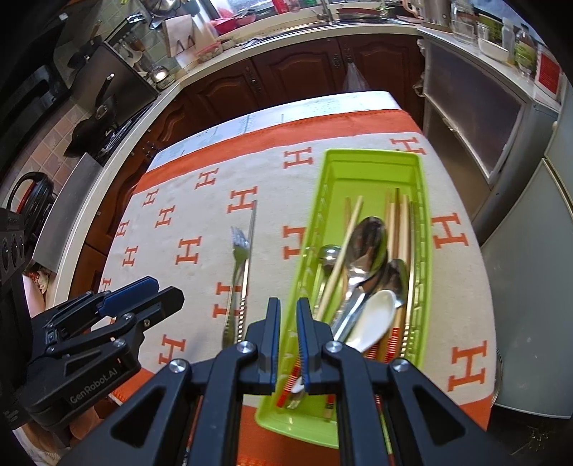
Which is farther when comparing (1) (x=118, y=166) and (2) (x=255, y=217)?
(1) (x=118, y=166)

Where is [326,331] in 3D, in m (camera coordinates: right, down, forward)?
(0.018, 0.039, 0.094)

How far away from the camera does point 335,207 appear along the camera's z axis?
26.0 centimetres

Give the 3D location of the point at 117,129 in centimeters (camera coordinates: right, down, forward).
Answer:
(-73.0, -50.6, 62.2)

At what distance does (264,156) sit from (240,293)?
0.234 meters

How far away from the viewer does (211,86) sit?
0.755 m

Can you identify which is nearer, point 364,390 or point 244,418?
point 364,390

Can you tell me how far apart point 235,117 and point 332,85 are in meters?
0.488

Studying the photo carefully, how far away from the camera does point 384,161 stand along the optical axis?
0.232 meters

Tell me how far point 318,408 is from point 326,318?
0.302ft

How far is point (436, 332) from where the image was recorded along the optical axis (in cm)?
16.4

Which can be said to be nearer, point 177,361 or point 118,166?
point 177,361

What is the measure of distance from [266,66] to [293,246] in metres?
0.880

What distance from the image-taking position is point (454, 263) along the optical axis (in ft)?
0.606

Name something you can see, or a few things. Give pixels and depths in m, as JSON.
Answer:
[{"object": "white ceramic spoon", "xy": [372, 319], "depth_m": 0.172}]

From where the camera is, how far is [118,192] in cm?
50.2

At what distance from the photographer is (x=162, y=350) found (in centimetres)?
24.6

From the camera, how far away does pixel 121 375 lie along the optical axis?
7.0 cm
